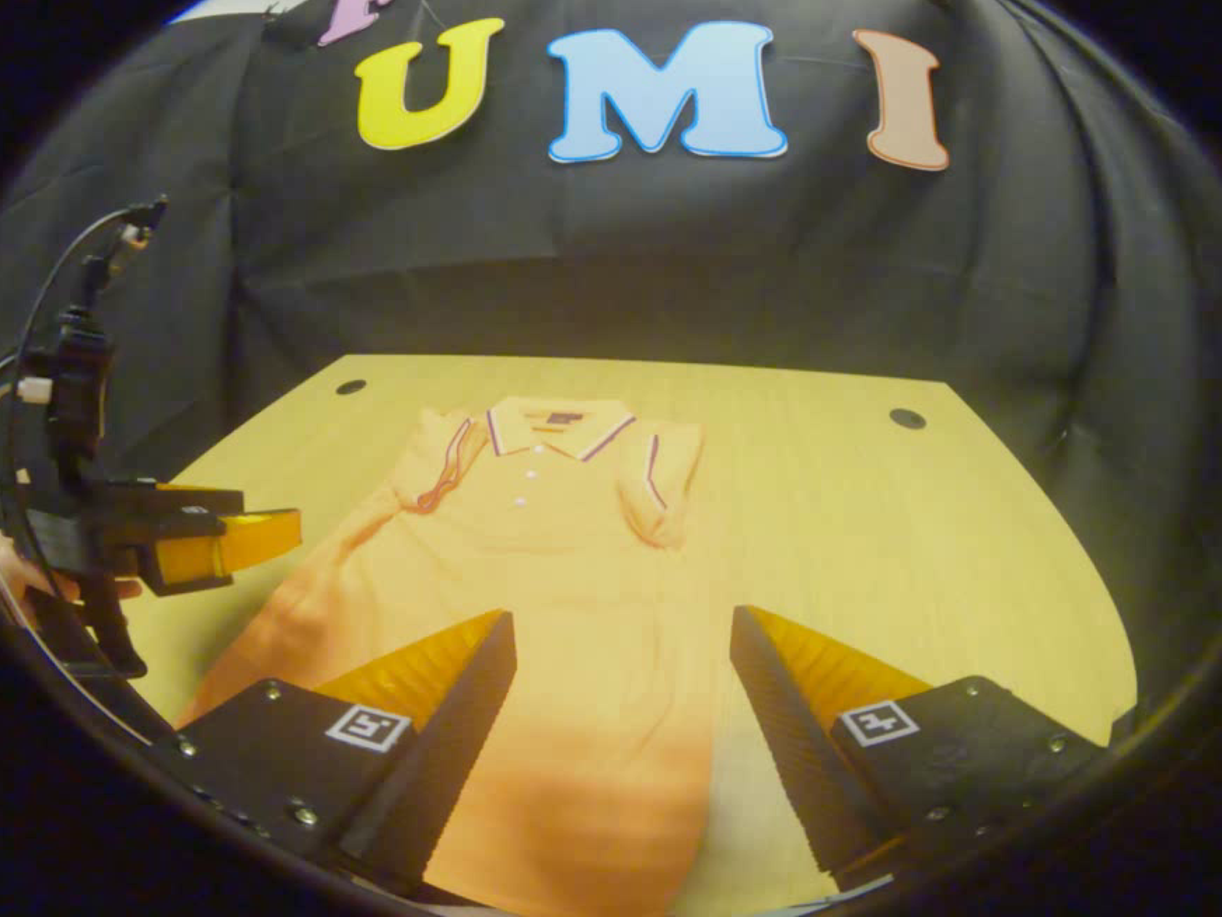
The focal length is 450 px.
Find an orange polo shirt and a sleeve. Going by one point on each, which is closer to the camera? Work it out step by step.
Orange polo shirt: pixel (523, 519), depth ~ 38.4 cm
Sleeve: pixel (666, 449), depth ~ 44.7 cm
Comparison: 38.4 < 44.7
Answer: orange polo shirt
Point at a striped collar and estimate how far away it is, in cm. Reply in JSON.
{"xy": [579, 424], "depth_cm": 52.4}
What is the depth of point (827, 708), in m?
0.077
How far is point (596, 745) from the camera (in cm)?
19.8
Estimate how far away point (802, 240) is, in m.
0.590
